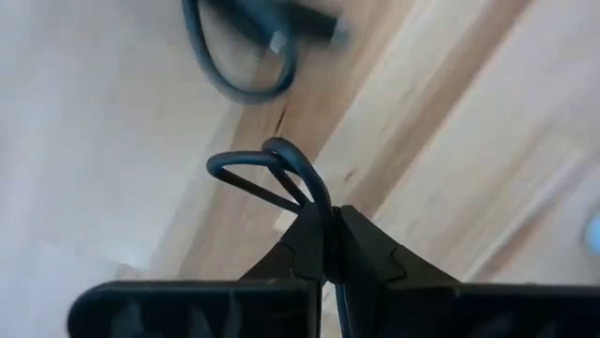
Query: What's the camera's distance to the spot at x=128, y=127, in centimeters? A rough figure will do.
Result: Approximately 12 cm.
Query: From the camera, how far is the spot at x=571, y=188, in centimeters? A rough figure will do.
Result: Approximately 17 cm.
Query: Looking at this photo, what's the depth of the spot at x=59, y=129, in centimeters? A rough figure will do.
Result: Approximately 11 cm.
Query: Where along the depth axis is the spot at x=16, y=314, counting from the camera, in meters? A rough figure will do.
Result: Approximately 0.14 m.
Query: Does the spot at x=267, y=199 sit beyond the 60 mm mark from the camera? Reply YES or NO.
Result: YES.
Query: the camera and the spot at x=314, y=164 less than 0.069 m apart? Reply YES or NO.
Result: NO.
